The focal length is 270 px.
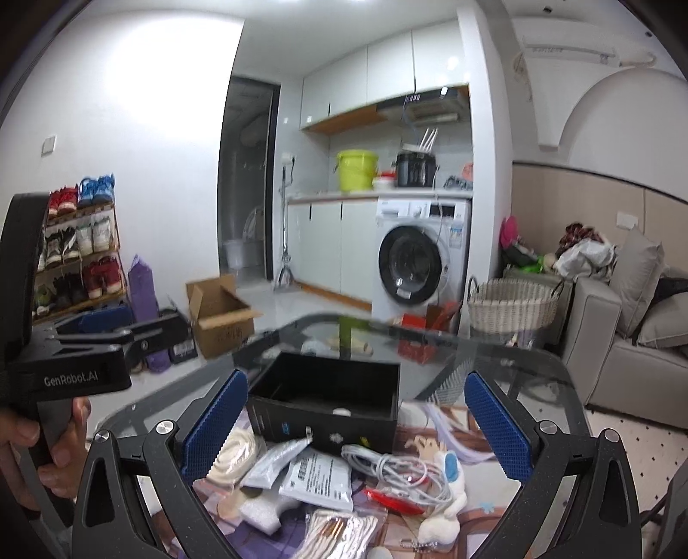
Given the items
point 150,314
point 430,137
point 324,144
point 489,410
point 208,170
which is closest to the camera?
point 489,410

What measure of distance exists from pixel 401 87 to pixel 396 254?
4.177 feet

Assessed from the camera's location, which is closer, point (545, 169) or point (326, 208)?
point (545, 169)

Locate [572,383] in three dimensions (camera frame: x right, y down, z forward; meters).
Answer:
(0.433, 0.173, 0.373)

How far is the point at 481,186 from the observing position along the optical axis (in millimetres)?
1179

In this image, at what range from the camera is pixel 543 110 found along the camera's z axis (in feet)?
3.645

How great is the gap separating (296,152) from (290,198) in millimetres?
519

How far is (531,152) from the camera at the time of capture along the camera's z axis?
131.5 centimetres

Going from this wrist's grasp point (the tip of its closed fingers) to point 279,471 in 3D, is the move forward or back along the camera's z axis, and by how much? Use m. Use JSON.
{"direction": "forward", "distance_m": 0.078}

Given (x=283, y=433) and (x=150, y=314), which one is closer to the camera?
(x=283, y=433)

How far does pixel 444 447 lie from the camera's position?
0.280 metres

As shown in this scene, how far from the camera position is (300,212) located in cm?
228.3

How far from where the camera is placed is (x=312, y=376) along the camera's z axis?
365 mm

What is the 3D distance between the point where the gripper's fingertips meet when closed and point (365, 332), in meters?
0.589

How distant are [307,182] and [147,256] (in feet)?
5.865

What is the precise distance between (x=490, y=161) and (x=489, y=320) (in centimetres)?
81.5

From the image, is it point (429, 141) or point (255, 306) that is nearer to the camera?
point (429, 141)

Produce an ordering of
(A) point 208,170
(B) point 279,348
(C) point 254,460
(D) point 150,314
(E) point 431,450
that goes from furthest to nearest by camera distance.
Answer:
1. (A) point 208,170
2. (D) point 150,314
3. (B) point 279,348
4. (E) point 431,450
5. (C) point 254,460

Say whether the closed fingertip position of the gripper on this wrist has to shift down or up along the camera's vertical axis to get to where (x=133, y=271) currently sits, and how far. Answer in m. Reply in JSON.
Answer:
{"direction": "up", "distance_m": 0.152}

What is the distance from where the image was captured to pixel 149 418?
0.964 ft

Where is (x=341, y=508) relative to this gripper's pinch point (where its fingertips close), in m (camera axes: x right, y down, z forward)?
(-0.014, 0.156, 0.055)

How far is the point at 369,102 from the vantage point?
65.59 inches

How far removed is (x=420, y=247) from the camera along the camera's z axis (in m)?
1.495

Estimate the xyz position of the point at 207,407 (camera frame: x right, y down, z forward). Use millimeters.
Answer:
(-52, 39, 76)

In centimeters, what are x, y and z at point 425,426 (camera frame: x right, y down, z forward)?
(9.6, 17.6, 32.2)

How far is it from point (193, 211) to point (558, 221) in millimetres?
2286

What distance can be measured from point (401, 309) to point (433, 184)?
0.823 metres
